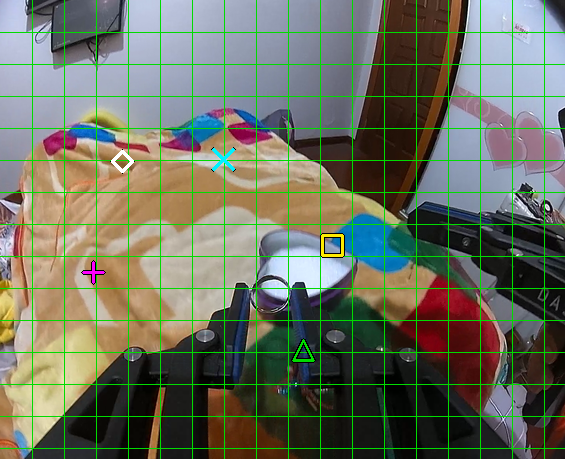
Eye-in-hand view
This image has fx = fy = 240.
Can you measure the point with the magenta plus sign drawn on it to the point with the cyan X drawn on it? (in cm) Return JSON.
{"estimate_cm": 47.1}
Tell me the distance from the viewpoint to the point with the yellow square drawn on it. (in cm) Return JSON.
{"estimate_cm": 24.7}
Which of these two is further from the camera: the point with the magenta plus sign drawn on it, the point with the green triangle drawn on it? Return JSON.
{"estimate": "point with the magenta plus sign drawn on it"}
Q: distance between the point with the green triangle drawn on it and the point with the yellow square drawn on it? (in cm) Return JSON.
{"estimate_cm": 17.8}
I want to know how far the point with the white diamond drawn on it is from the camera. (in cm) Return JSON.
{"estimate_cm": 43.2}
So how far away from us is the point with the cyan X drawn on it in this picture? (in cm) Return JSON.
{"estimate_cm": 60.3}
